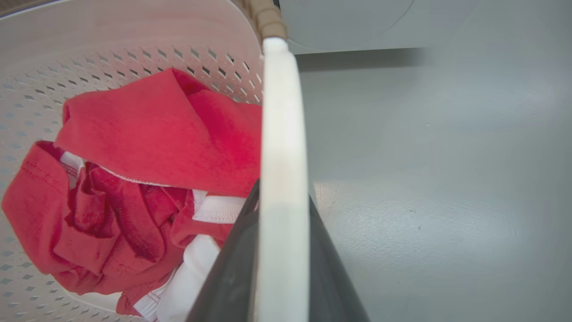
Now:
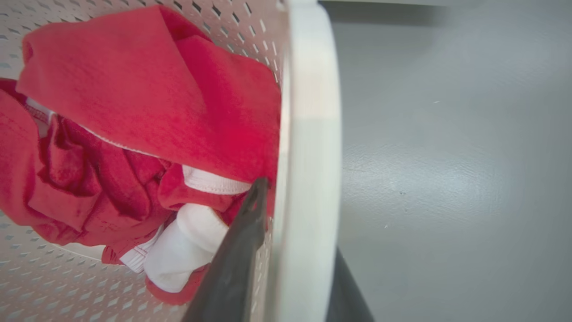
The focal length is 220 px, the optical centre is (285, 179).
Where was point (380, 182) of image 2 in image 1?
[387, 208]
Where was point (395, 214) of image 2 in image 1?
[409, 239]
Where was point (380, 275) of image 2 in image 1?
[404, 308]
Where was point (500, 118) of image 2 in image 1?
[493, 135]
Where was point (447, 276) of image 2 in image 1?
[478, 302]
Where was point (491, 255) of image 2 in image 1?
[519, 273]
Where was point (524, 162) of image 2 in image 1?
[528, 172]
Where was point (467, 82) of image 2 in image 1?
[453, 107]
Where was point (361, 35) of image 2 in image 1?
[349, 80]
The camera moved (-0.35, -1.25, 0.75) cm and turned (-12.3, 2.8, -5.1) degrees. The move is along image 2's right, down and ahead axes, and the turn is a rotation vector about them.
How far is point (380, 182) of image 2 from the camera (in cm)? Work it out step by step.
Match in image 1: (387, 208)
Lens distortion: small
With the camera's turn undone = (387, 208) rotated by (12.3, -2.8, 5.1) degrees = (373, 169)
Disparity in y = 169 - 182 = -13 px
Pixels from centre = 169 - 179 = -10 px
Depth = (focal length * move down - pixels from centre * move ahead) / disparity = (220 * (-1.25) - (-10) * 0.75) / (-13) = (-275 - (-7.5)) / (-13) = -267.5 / (-13) = 20.6 cm
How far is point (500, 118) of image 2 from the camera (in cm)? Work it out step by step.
Match in image 1: (493, 135)
Lens distortion: too large to triangulate
Estimated depth ~ 19.5 cm
